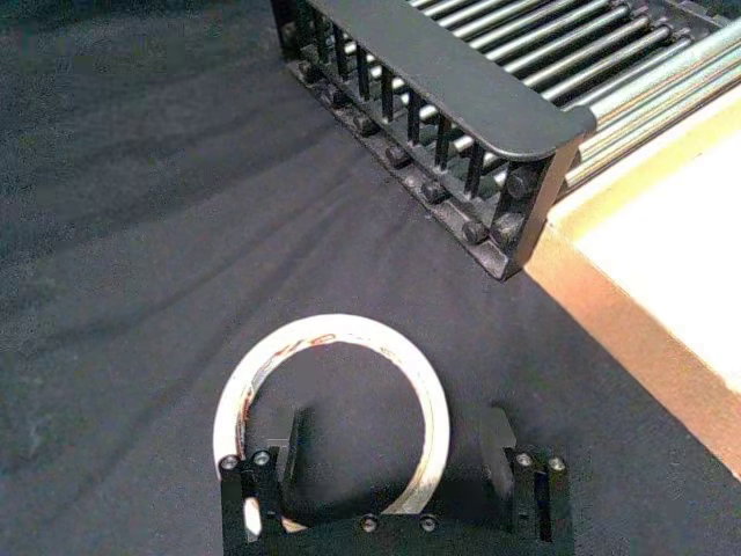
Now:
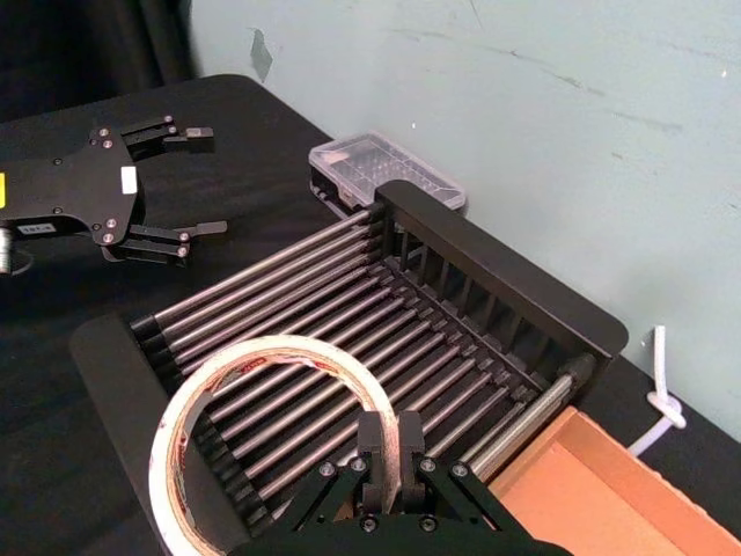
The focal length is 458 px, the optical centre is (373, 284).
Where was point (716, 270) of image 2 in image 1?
out of view
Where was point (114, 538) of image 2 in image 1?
[282, 168]
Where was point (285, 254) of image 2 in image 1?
out of view
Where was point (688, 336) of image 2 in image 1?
out of view
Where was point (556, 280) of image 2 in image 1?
out of view
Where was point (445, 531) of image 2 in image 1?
on the gripper
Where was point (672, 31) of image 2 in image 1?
out of view
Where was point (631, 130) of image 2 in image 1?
out of view
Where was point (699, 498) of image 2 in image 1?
out of view
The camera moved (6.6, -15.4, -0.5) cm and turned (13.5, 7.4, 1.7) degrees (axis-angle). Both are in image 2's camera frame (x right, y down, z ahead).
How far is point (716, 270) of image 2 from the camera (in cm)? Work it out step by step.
Same point in image 1: out of view, so can't triangulate
Estimated depth ≈ 29.4 cm
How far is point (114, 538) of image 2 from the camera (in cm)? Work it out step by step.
Same point in image 1: (282, 168)
Lens distortion: small
Corrected for the turn = (282, 168) rotated by (-13.5, -7.4, -1.7) degrees = (220, 280)
Shift in y = 280 − 538 = -258 px
Pixels from centre = 280 − 284 = -4 px
Depth = (focal length × move down − pixels from centre × move ahead) / shift = (458 × (-15.4) − (-4) × (-0.5)) / (-258) = (-7053.2 − 2) / (-258) = -7055.2 / (-258) = 27.3 cm
